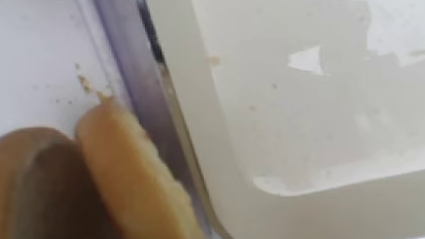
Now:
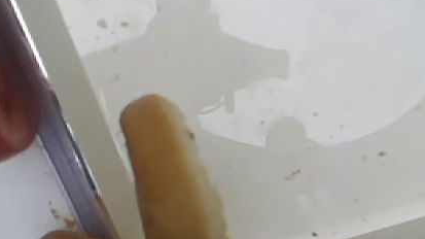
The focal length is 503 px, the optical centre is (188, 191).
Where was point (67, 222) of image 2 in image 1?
[101, 97]
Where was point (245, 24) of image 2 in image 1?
out of view
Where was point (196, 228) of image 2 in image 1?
moved
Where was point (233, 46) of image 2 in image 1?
out of view
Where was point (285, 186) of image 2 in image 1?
out of view
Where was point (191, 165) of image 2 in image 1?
moved
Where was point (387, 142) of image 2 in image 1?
out of view
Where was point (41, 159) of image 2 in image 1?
out of view
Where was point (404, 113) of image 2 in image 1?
out of view
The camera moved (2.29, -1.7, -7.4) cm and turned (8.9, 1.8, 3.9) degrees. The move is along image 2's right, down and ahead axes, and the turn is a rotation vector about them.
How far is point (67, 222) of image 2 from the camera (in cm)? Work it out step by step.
Match in image 1: (101, 97)
Lens distortion: small
Without the rotation = (101, 97) rotated by (-8.9, -1.8, -3.9) degrees = (83, 182)
Shift in y = 182 − 222 = -40 px
Pixels from centre = 182 − 191 = -9 px
Depth = (focal length × move down − pixels from centre × move ahead) ÷ shift = (503 × (-1.7) − (-9) × (-7.4)) ÷ (-40) = (-855.1 − 66.6) ÷ (-40) = -921.7 ÷ (-40) = 23.0 cm
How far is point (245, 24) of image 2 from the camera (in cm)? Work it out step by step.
Match in image 1: out of view, so can't triangulate
Estimated depth ≈ 19.9 cm
